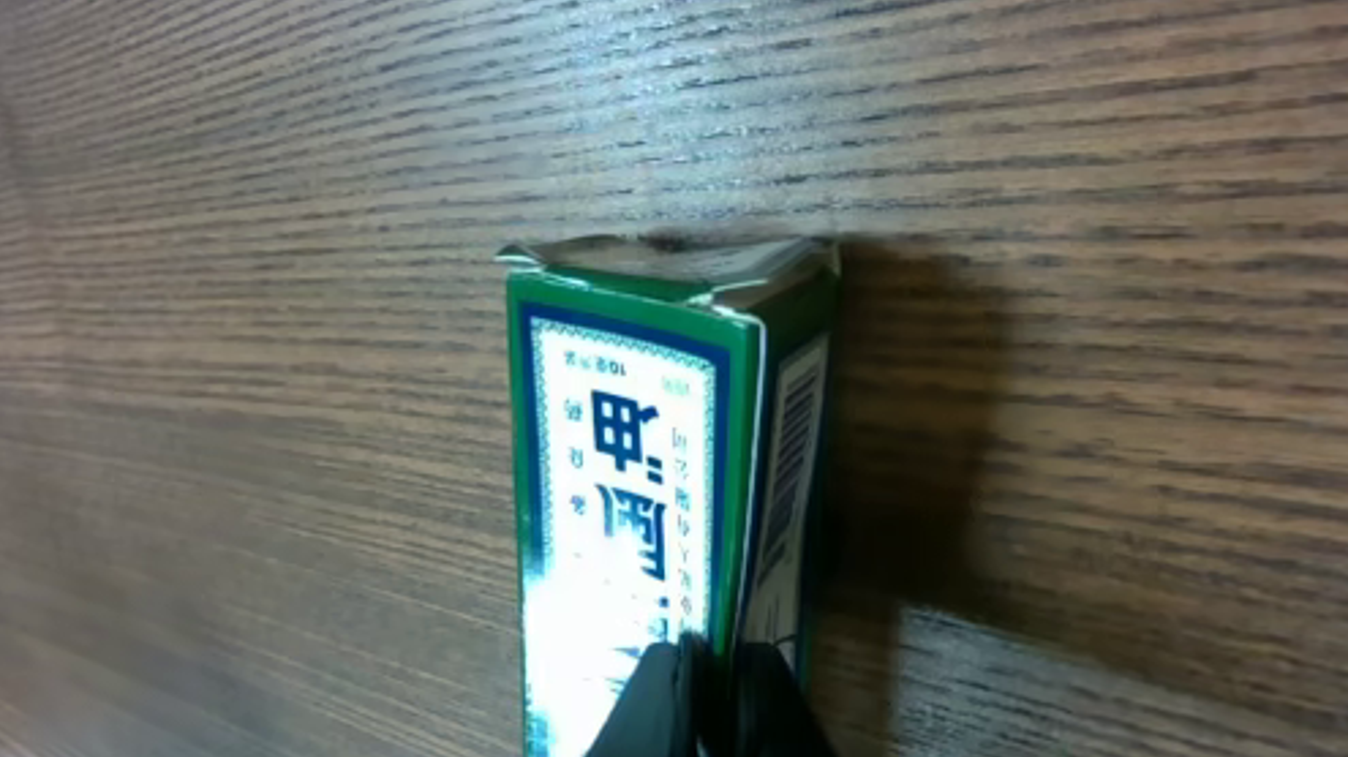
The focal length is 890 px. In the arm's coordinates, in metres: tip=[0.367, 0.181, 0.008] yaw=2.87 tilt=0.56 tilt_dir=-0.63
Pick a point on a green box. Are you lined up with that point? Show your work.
Green box: at (644, 486)
Where the gripper would land: (792, 608)
Error right in the picture ≈ -0.005 m
Error up in the picture ≈ 0.023 m
Picture right, in the arm's axes = (cos(yaw), sin(yaw)) = (cos(2.87), sin(2.87)) = (-0.963, 0.268)
Picture up, in the arm's axes = (-sin(yaw), cos(yaw)) = (-0.268, -0.963)
Move = error right × picture right + error up × picture up = -0.005 × (-0.963, 0.268) + 0.023 × (-0.268, -0.963) = (-0.001, -0.023) m
New position = tip + move = (0.367, 0.181) + (-0.001, -0.023) = (0.366, 0.158) m
Length of the move = √((-0.001)² + (-0.023)²) = 0.023 m
Lined up (within 0.02 m)? 0.023 ≥ 0.02, so no
